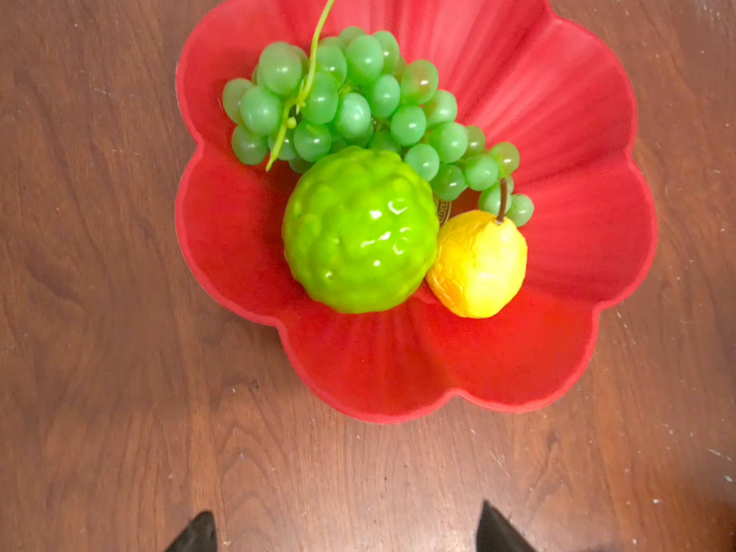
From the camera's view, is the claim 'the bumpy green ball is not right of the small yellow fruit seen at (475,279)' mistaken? No.
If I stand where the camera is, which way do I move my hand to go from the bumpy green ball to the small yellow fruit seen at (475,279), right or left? Right.
